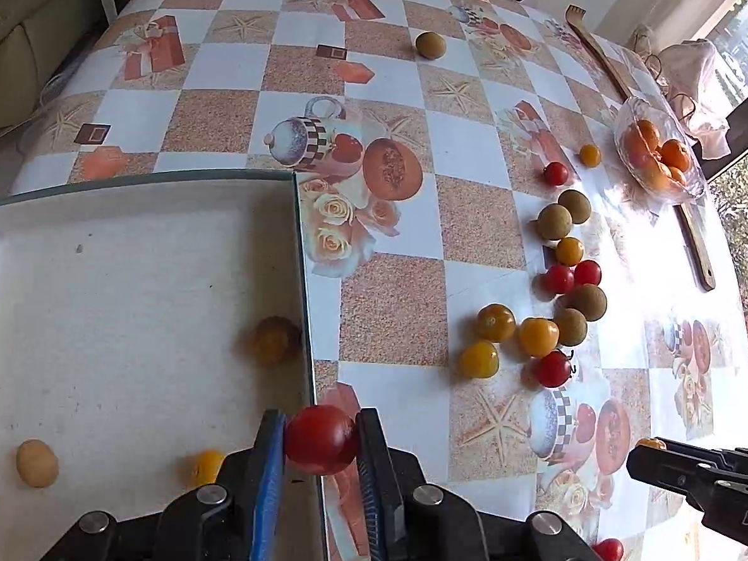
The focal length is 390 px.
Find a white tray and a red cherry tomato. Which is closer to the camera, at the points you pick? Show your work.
White tray: pixel (127, 293), depth: about 19.8 cm
Red cherry tomato: pixel (322, 438), depth: about 11.0 cm
Depths: 11.0 < 19.8
Answer: red cherry tomato
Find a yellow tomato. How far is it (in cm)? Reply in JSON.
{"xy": [204, 464], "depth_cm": 16.3}
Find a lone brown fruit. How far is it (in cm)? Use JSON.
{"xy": [429, 45], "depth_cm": 27.0}
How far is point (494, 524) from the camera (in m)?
0.069
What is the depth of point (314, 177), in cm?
23.7
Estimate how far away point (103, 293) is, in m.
0.196
